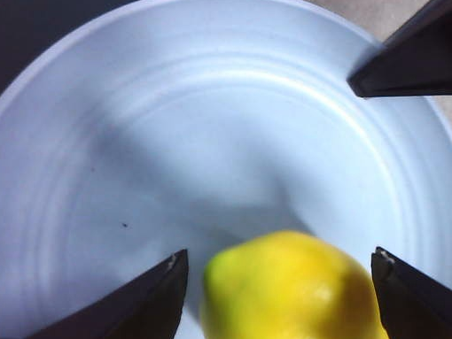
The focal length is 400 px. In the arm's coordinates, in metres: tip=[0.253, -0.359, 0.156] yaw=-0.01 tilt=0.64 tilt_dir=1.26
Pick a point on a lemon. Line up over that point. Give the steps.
Lemon: pixel (297, 318)
Where the gripper would land: (281, 262)
Offset right in the picture ≈ 0.003 m
Offset up in the picture ≈ -0.017 m
Picture right, in the arm's axes = (cos(yaw), sin(yaw)) = (cos(-0.01), sin(-0.01)) = (1.000, -0.010)
Picture up, in the arm's axes = (-sin(yaw), cos(yaw)) = (0.010, 1.000)
Move = offset right * picture right + offset up * picture up = 0.003 * (1.000, -0.010) + (-0.017) * (0.010, 1.000) = (0.003, -0.017) m
Goal = tip + move = (0.253, -0.359) + (0.003, -0.017) = (0.256, -0.376) m
Length of the move = sqrt(0.003^2 + (-0.017)^2) = 0.017 m
Lined up to begin with (within 0.02 m)? 0.017 < 0.02, so yes
